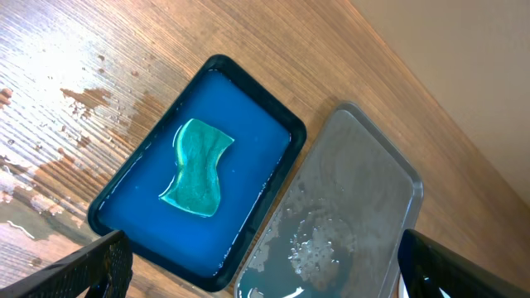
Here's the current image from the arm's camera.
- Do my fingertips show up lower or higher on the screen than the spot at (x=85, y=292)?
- The fingertips are higher in the picture.
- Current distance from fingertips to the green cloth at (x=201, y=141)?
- 28.2 centimeters in a straight line.
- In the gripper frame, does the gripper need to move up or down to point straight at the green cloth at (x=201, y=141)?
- For pointing at the green cloth at (x=201, y=141), the required vertical shift in gripper coordinates is down.
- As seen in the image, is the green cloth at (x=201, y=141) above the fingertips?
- Yes.
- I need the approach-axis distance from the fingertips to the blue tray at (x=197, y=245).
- The blue tray: 19.4 centimeters.
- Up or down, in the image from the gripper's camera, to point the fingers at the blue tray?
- It has to go down to point at the blue tray.
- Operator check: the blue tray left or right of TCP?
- left
